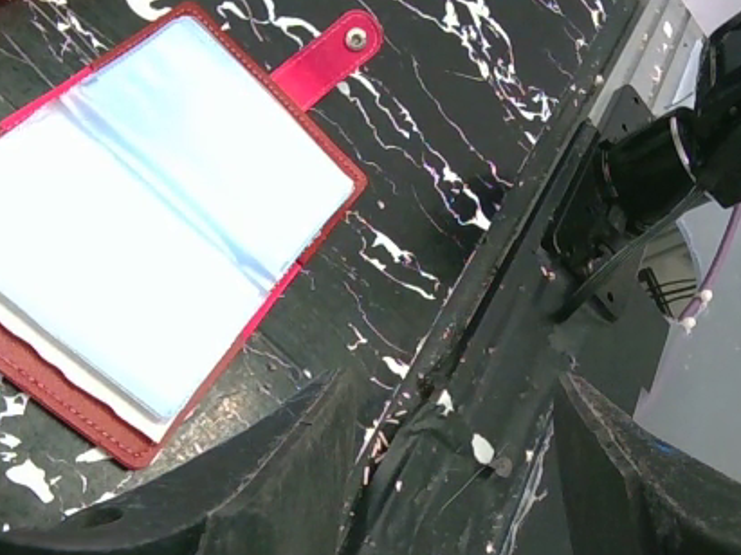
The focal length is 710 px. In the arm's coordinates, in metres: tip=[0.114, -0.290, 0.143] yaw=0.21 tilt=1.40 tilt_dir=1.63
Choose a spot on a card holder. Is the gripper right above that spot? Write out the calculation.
Card holder: pixel (51, 274)
Spot straight below the gripper: (194, 483)
Gap right in the picture ~ -0.061 m
Gap up in the picture ~ 0.052 m
Picture right, in the arm's axes = (cos(yaw), sin(yaw)) = (cos(0.21), sin(0.21)) = (0.978, 0.208)
Picture up, in the arm's axes = (-sin(yaw), cos(yaw)) = (-0.208, 0.978)
Move = gap right * picture right + gap up * picture up = -0.061 * (0.978, 0.208) + 0.052 * (-0.208, 0.978) = (-0.070, 0.038) m
New position = tip + move = (0.114, -0.290) + (-0.070, 0.038) = (0.044, -0.252) m
Length of the move = sqrt((-0.070)**2 + 0.038**2) = 0.080 m
Lined up (within 0.02 m)? 0.080 >= 0.02, so no
